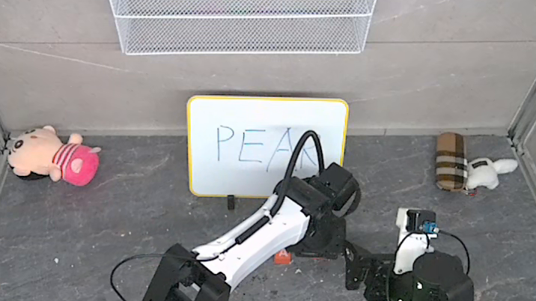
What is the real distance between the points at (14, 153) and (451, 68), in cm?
91.1
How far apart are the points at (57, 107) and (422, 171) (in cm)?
81.0
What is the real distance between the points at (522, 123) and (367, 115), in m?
0.350
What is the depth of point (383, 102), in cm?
121.0
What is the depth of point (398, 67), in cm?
113.7
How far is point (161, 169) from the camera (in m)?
1.170
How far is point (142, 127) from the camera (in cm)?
126.7
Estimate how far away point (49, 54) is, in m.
1.110
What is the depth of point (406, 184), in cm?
114.3
